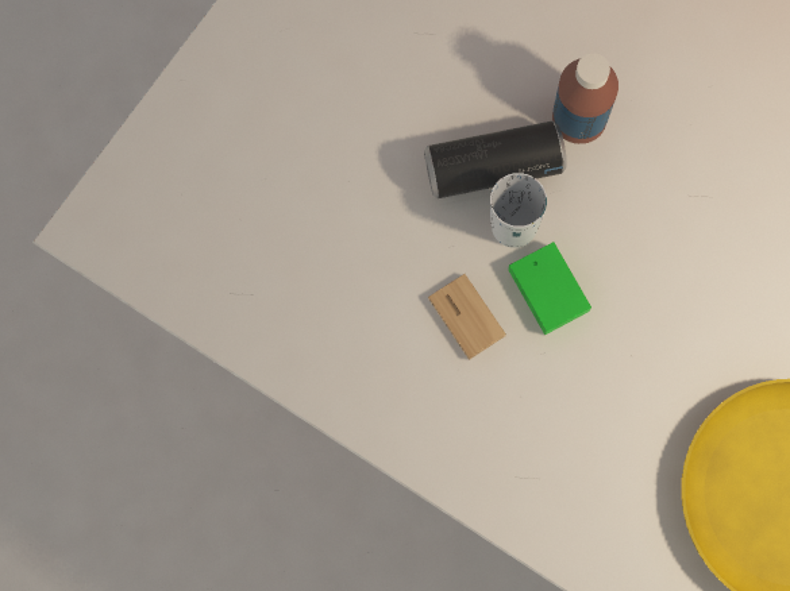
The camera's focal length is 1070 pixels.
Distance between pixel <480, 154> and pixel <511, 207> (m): 0.069
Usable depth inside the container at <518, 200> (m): 0.080
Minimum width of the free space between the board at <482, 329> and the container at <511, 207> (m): 0.048
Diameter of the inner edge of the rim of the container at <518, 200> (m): 0.050
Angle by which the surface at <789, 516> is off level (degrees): 0
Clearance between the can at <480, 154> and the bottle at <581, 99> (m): 0.004
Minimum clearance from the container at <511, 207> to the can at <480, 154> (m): 0.012
